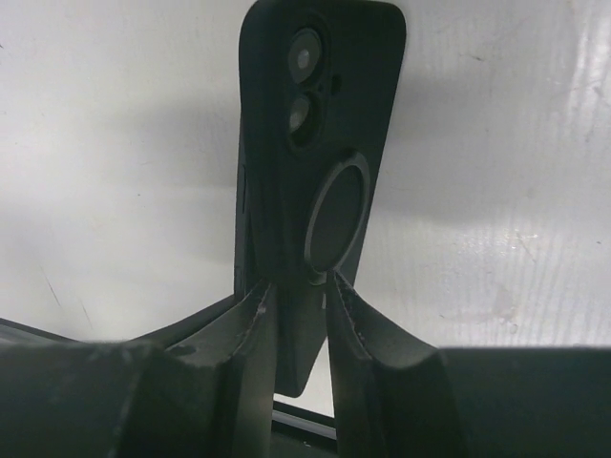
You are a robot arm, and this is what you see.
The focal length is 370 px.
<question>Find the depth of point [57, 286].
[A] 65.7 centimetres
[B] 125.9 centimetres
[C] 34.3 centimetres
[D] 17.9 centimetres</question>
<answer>C</answer>
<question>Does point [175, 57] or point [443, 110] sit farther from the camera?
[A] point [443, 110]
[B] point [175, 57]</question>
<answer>B</answer>
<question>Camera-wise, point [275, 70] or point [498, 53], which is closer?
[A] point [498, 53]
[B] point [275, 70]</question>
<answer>B</answer>
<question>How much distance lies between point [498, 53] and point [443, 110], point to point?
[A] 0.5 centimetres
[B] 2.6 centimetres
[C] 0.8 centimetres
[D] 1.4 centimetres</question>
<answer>B</answer>
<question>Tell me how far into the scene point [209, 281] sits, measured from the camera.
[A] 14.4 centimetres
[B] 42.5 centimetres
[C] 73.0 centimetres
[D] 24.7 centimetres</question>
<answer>D</answer>
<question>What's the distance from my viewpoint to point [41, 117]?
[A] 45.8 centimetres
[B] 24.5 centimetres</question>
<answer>B</answer>
